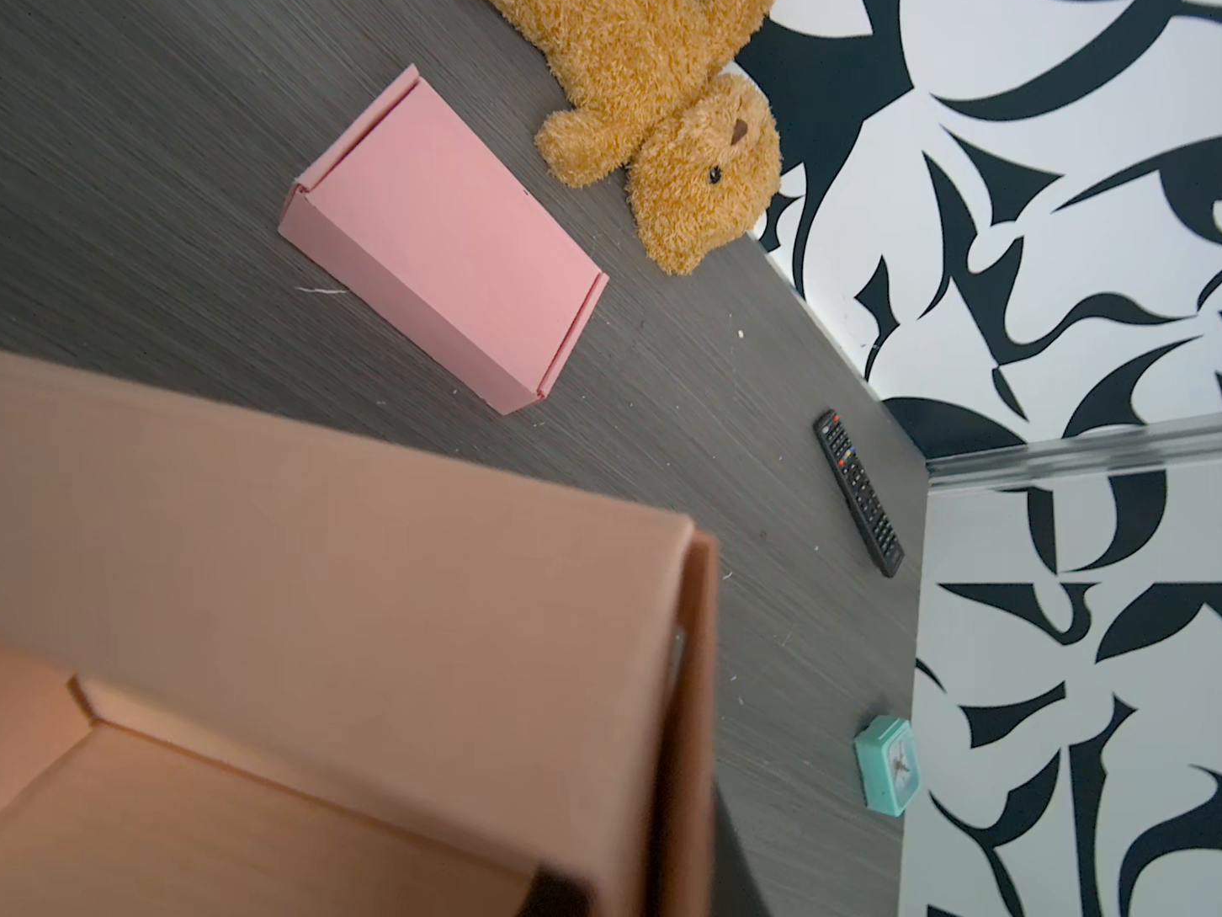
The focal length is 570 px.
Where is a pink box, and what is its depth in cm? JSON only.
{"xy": [411, 213], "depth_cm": 29.4}
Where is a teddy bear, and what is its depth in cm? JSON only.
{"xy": [636, 38], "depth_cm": 39.6}
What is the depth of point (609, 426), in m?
0.409
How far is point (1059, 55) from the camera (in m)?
0.433
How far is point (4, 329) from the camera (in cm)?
21.8
